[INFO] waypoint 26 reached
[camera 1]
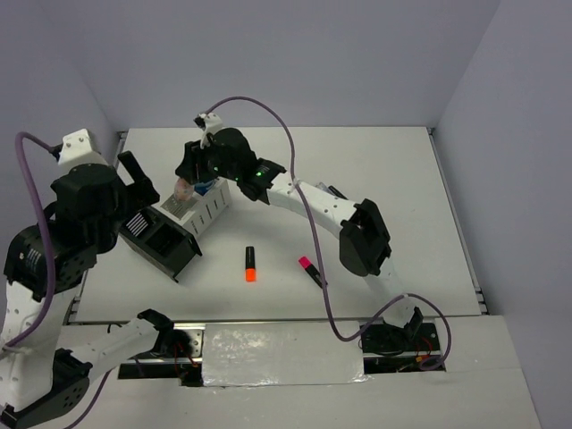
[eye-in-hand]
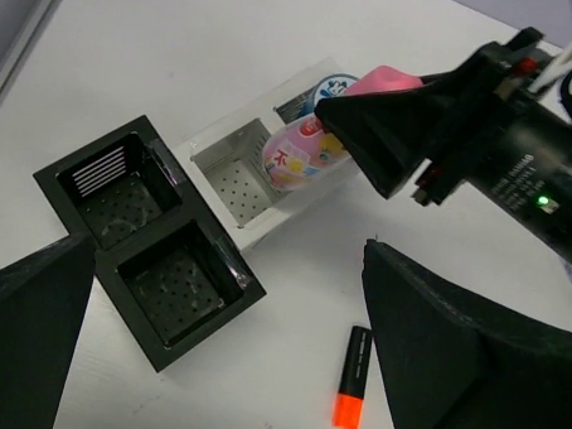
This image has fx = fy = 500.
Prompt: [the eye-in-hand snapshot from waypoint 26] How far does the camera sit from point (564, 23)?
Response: Point (564, 23) sits about 711 millimeters away.

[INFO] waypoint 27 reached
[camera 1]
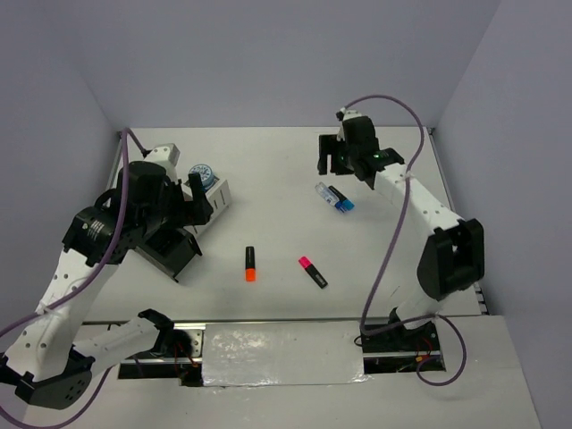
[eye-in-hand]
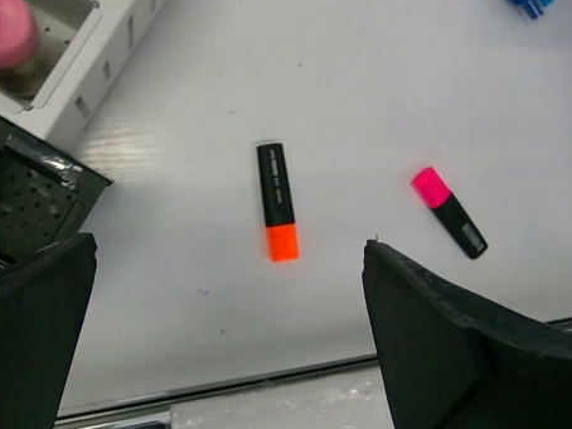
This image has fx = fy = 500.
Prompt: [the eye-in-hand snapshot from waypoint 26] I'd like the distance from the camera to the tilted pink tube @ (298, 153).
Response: Close to 366 millimeters.

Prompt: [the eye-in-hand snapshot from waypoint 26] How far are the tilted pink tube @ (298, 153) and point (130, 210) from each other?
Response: Roughly 220 millimeters in a straight line.

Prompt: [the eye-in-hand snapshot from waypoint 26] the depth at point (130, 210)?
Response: Close to 500 millimeters.

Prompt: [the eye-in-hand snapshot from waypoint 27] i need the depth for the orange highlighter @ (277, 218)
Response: Close to 438 millimeters.

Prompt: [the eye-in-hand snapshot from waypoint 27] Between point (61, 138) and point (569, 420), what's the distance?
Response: Just about 319 millimeters.

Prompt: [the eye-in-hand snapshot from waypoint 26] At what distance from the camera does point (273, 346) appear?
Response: Looks like 530 millimeters.

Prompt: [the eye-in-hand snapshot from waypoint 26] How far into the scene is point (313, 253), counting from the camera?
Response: It's roughly 567 millimeters from the lens.

